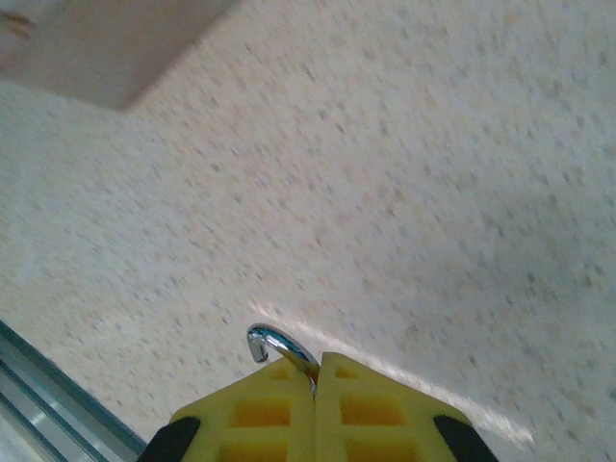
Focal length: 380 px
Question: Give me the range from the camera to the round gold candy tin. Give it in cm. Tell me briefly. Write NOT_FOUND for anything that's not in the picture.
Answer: NOT_FOUND

Question: From point (263, 381), how far is point (551, 186) (cm)? Tell me briefly.
Answer: Between point (263, 381) and point (551, 186), the distance is 12.6 cm.

Question: Locate the curved silver padlock shackle and estimate the distance from the camera (cm). Write NOT_FOUND for anything that's not in the picture.
Answer: (279, 343), 8.7 cm

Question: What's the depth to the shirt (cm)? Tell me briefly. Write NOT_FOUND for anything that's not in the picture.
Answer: NOT_FOUND

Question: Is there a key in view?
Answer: No

